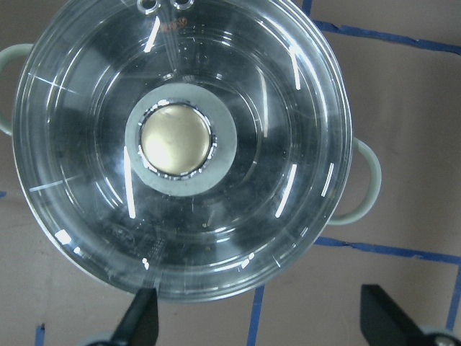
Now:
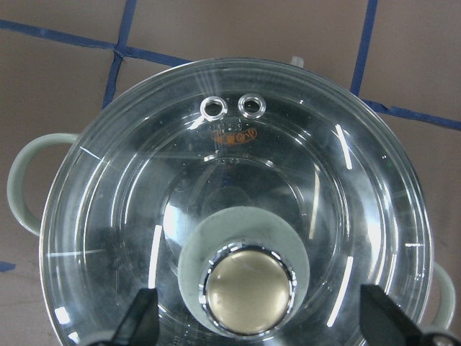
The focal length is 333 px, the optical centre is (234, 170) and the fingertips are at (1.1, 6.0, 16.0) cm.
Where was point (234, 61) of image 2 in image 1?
out of view
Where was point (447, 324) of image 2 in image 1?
[366, 210]
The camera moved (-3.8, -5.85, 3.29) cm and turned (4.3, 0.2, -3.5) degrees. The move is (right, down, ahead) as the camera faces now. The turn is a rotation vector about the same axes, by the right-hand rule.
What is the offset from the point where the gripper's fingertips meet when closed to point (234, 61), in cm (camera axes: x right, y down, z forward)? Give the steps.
In image 1: out of view, so can't triangulate
Depth ≈ 19.9 cm
Right of the camera = (x - centre x) × depth / focal length = (234 - 234) × 19.9 / 333 = 0.0 cm
Down from the camera = (y - centre y) × depth / focal length = (61 - 170) × 19.9 / 333 = -6.5 cm
Offset = (right, down, depth) - fingertips = (0.0, -6.5, 19.9) - (1.1, 6.0, 16.0) = (-1.1, -12.5, 3.9) cm
Would the fingertips close on that exact spot? no
